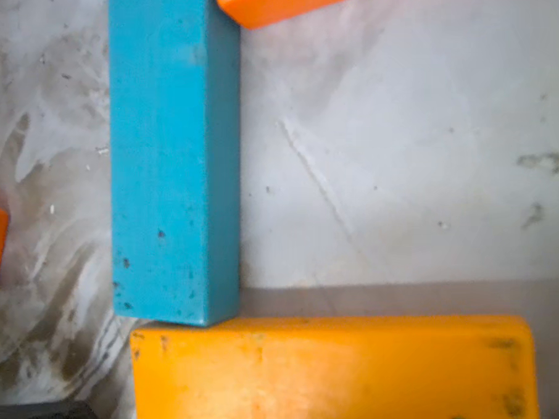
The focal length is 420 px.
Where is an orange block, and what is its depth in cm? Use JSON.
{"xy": [398, 403], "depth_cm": 7.4}
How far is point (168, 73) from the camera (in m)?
0.093
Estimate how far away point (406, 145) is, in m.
0.086
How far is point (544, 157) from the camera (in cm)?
7.6
